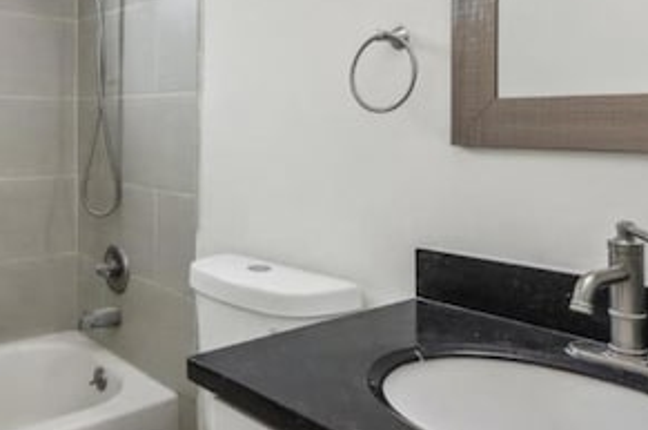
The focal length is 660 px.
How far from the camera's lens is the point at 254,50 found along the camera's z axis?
1.65 m

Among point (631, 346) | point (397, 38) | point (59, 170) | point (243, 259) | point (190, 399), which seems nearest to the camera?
point (631, 346)

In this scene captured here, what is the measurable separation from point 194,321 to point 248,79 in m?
0.75

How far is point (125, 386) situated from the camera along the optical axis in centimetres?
203

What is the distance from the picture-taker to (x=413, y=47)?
1.32 meters

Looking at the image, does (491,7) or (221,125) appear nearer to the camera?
(491,7)

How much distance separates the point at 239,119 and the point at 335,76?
1.17 feet

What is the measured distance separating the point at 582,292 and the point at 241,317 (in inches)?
28.2

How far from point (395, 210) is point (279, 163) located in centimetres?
36

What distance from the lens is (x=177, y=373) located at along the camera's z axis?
6.64 feet

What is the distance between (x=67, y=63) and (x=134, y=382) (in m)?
1.18

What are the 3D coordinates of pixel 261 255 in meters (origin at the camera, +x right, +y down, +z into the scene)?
(-0.17, 0.10, 1.70)

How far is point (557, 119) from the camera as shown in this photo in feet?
3.76

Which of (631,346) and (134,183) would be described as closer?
(631,346)

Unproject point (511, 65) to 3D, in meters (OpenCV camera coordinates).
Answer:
(0.32, -0.27, 1.19)

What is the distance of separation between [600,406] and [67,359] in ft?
6.12

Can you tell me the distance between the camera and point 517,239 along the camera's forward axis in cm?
122

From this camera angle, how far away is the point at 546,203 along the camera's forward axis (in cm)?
119

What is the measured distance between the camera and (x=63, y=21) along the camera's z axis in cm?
229

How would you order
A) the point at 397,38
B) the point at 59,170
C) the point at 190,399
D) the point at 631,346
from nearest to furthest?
the point at 631,346 < the point at 397,38 < the point at 190,399 < the point at 59,170

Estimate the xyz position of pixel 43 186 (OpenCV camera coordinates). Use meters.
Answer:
(-1.05, -0.11, 2.32)

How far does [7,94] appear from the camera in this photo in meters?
2.17

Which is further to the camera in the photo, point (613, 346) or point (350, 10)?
point (350, 10)
